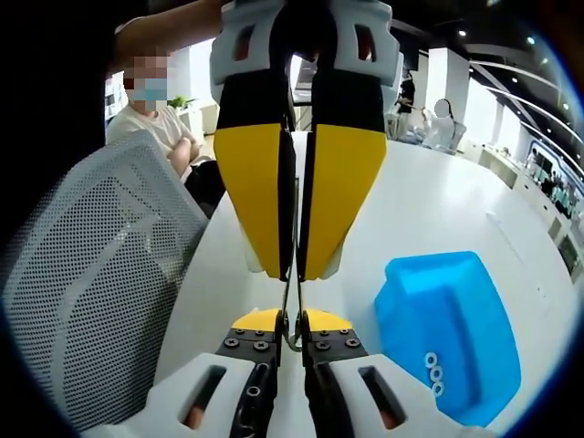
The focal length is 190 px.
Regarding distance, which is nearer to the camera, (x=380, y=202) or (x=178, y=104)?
(x=380, y=202)

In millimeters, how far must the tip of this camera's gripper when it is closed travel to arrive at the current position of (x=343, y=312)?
52

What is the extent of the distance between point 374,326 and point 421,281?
0.194ft

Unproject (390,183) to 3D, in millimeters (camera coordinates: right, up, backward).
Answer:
(188, 76, -342)

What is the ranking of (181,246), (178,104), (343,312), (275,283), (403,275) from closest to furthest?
(403,275), (343,312), (275,283), (181,246), (178,104)

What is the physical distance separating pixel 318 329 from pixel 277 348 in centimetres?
2.1

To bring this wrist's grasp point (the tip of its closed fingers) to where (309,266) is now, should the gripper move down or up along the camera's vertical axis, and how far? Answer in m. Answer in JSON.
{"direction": "up", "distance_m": 0.049}

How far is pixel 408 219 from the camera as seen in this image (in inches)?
10.12

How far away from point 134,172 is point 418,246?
36.2cm

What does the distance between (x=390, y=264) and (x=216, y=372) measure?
0.131m

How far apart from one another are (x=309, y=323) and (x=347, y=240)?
0.150m

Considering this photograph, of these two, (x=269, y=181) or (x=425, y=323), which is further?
(x=425, y=323)

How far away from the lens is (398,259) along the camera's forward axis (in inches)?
5.19

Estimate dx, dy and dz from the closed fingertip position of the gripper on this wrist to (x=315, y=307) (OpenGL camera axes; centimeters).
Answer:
(1.4, -1.4, -3.3)

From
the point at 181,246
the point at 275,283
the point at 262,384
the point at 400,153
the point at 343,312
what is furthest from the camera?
the point at 400,153

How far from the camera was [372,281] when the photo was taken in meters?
0.178

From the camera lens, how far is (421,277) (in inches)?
5.51

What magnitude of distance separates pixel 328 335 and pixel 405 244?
7.55 inches

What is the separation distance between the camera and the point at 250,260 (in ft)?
0.191

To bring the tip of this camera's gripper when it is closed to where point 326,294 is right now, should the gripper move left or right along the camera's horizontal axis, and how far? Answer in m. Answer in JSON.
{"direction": "right", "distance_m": 0.025}

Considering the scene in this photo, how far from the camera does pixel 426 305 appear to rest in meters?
0.147

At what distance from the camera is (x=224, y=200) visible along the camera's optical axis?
0.947 ft

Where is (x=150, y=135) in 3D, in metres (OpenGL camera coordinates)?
(-0.179, 0.108, -0.170)

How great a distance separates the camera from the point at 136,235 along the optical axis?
15.4 centimetres

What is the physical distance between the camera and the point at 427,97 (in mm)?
2660

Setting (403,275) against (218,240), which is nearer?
(403,275)

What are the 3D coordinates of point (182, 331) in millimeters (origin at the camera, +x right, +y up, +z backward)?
(-99, -97, -130)
